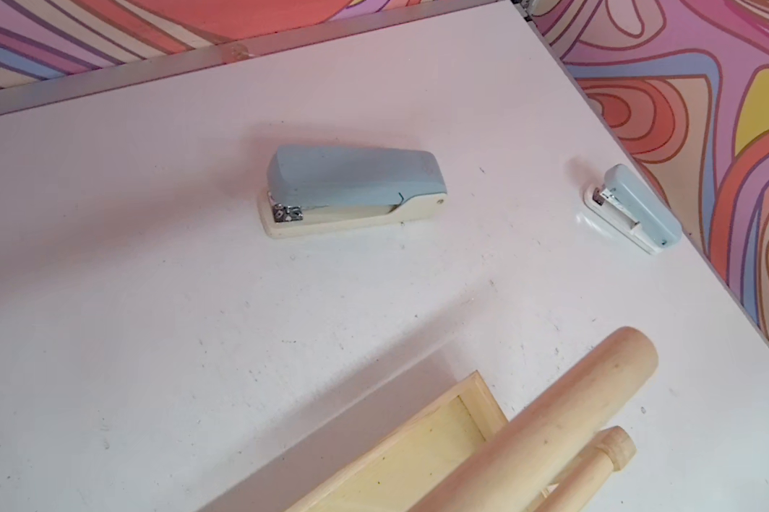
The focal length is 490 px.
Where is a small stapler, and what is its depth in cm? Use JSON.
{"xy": [332, 185], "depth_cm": 35.3}
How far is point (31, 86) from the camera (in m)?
0.367
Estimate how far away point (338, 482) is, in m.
0.298
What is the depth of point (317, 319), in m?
0.369
